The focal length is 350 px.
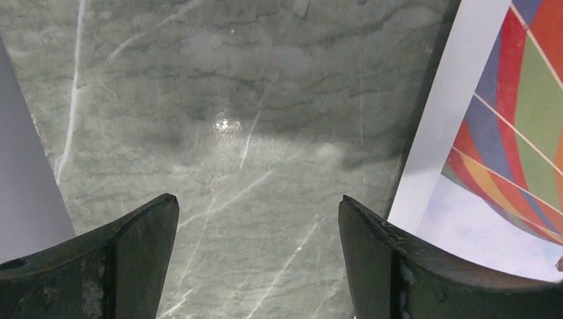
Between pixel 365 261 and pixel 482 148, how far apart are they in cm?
8.5

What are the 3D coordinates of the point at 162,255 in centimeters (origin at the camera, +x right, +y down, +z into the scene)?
(-4.4, 3.5, 12.7)

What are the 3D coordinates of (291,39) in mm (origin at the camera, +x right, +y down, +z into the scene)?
(4, -45, 133)

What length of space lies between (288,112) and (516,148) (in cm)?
10.0

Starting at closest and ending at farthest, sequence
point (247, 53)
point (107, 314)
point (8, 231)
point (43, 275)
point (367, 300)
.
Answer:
1. point (43, 275)
2. point (107, 314)
3. point (367, 300)
4. point (247, 53)
5. point (8, 231)

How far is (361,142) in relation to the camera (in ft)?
0.51

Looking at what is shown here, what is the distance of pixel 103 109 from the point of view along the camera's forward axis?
0.15 m

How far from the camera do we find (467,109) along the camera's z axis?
144 mm

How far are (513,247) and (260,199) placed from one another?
0.14 metres

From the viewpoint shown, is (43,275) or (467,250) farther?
(467,250)

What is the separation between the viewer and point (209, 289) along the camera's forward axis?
214 millimetres

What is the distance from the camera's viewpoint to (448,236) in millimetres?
183

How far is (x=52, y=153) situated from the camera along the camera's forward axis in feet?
0.53

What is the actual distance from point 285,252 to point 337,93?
0.315ft

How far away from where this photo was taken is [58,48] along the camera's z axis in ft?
0.44

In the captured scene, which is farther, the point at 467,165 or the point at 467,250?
the point at 467,250

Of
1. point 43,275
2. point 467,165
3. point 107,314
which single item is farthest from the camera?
point 467,165

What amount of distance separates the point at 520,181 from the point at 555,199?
0.02m

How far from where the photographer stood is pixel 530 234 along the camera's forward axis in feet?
0.59

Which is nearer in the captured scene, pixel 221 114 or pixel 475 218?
pixel 221 114

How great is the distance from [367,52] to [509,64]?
0.05 m

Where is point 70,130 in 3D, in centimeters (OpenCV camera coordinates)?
(-9.5, -1.3, 15.4)

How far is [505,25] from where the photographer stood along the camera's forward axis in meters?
0.13
